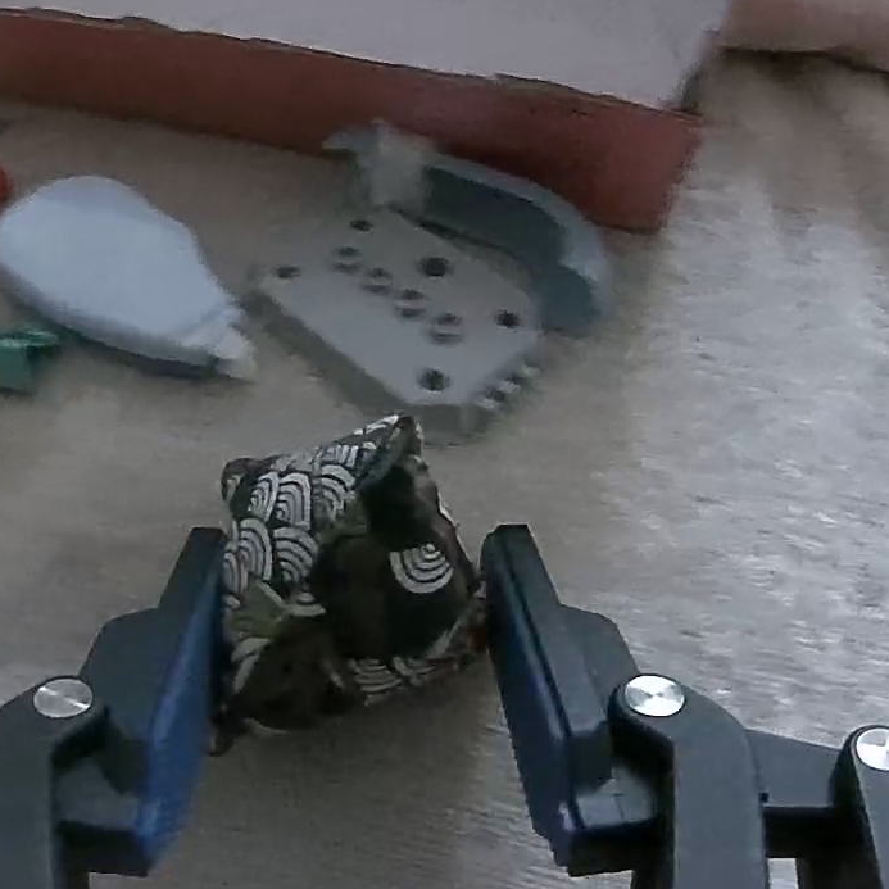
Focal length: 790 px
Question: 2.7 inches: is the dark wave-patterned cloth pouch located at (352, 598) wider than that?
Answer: No.

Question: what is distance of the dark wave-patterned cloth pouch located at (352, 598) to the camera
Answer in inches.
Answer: About 3.9 inches.

